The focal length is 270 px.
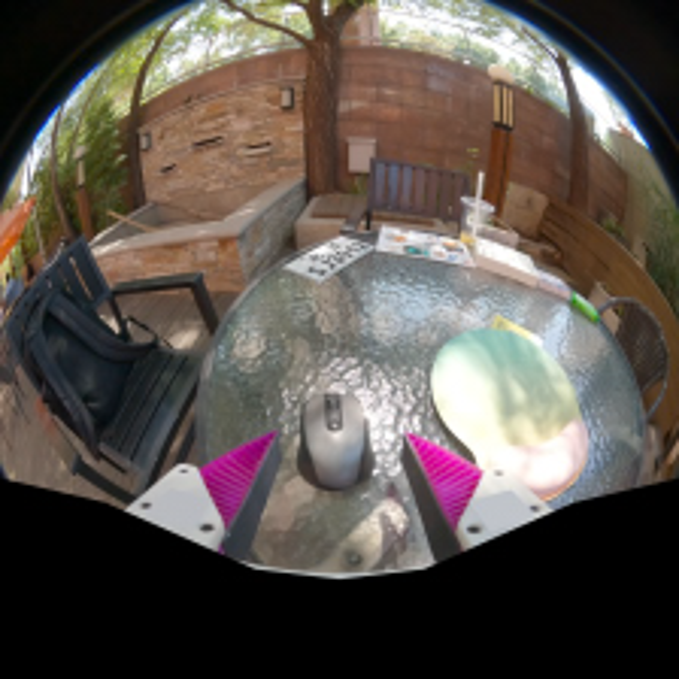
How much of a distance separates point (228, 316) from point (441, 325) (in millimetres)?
296

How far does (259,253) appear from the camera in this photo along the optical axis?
1785 millimetres

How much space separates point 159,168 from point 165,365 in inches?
151.92

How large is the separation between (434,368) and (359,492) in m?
0.163

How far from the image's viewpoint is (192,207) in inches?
118.76

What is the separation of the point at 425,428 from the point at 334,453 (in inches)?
3.92

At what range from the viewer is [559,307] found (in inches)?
15.74

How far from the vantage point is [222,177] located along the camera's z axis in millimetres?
2741

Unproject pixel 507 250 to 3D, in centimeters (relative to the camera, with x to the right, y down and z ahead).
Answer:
(40.3, -21.3, 51.8)

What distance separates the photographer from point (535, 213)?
259.2 centimetres

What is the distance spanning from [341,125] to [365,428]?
3.453 metres

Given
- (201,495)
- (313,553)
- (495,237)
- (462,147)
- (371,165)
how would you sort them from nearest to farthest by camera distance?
(201,495)
(313,553)
(371,165)
(495,237)
(462,147)

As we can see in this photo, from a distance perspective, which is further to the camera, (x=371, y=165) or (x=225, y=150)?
(x=225, y=150)

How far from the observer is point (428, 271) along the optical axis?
18.06 inches

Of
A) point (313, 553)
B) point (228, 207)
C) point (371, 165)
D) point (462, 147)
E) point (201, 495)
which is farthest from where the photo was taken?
point (228, 207)

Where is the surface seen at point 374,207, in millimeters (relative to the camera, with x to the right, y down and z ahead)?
(161, -615, 1134)

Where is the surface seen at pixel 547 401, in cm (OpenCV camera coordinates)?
(25.7, 7.8, 24.6)

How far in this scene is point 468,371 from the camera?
0.285m

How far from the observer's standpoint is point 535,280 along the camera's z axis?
0.441 meters

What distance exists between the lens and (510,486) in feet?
0.245

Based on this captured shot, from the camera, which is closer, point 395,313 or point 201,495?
point 201,495

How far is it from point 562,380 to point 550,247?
3531 millimetres
